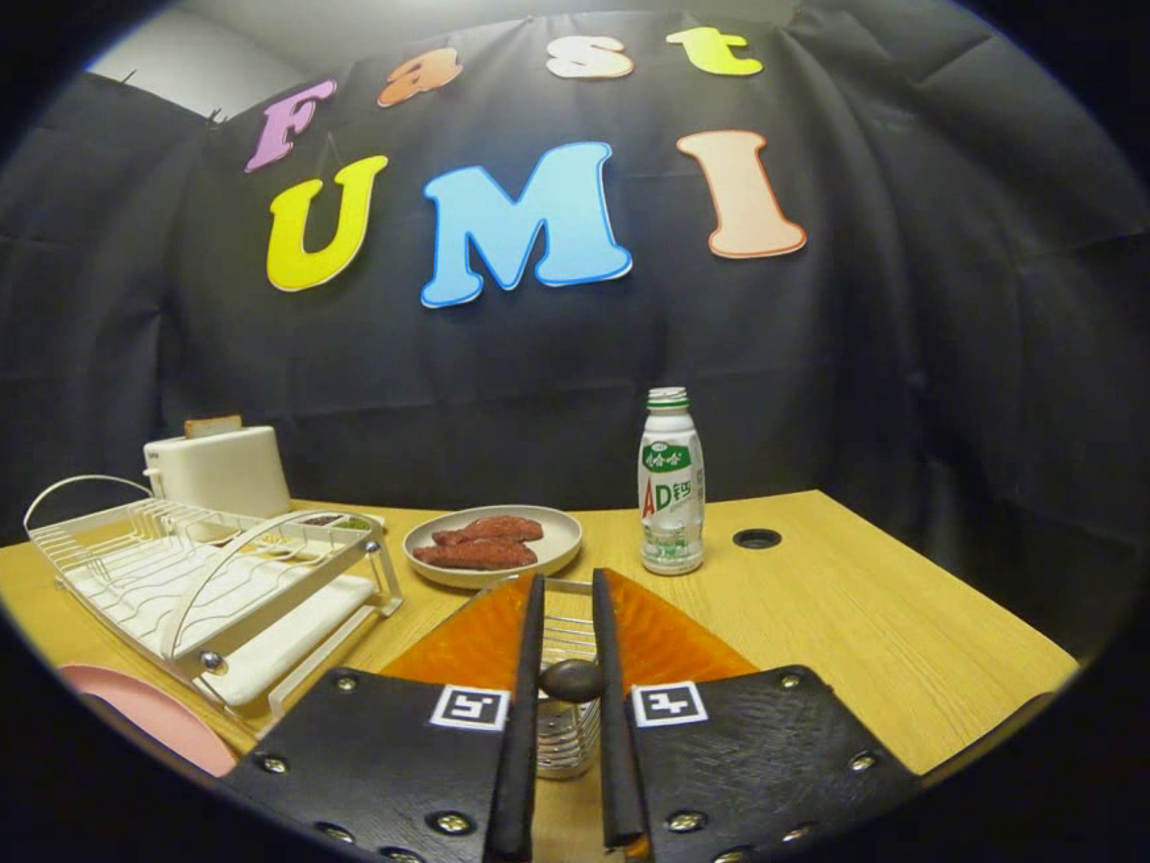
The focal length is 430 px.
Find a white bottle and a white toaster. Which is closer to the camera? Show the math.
White bottle: at (668, 456), depth ≈ 35.3 cm
White toaster: at (218, 472), depth ≈ 44.0 cm
Comparison: 35.3 < 44.0
Closer to the camera: white bottle
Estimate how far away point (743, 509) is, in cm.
51.5
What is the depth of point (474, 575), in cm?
34.8
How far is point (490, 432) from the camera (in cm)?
64.3
